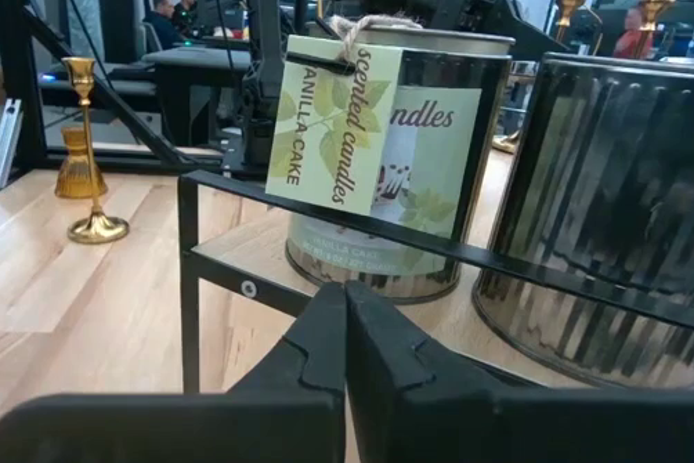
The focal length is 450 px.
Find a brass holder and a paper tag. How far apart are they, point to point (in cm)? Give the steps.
Brass holder: at (100, 228), depth ≈ 51.7 cm
Paper tag: at (333, 115), depth ≈ 13.5 cm
Gap in the image plane ≈ 24.4 cm
Depth gap = 51.7 − 13.5 = 38.2 cm
Distance = √(gap in the image plane² + depth gap²) = √(24.4² + 38.2²) = 45.3 cm
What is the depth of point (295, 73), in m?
0.14
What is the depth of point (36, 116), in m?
0.69
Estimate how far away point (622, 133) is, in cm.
11.8
